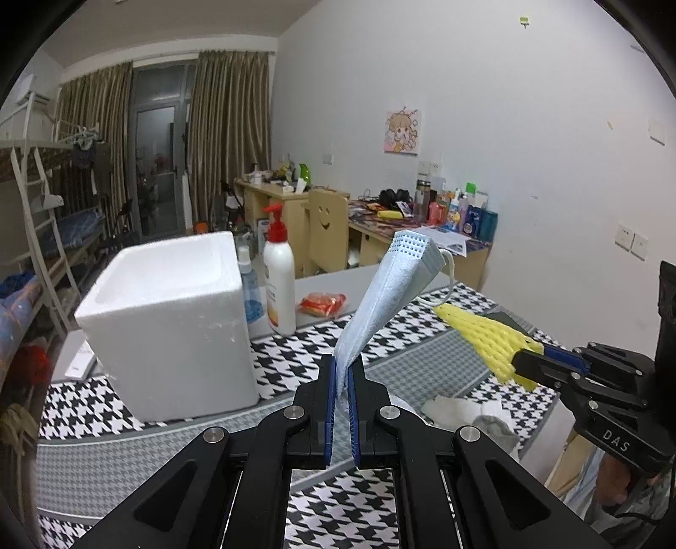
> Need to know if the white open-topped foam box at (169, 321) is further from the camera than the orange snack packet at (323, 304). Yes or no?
no
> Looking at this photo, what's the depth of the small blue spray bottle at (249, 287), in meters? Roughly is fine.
approx. 0.40m
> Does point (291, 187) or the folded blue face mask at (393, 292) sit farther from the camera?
point (291, 187)
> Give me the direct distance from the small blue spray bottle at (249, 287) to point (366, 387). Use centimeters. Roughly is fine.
approx. 35cm
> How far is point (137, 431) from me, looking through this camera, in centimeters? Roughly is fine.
approx. 21cm
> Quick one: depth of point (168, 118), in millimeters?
approx. 2368mm
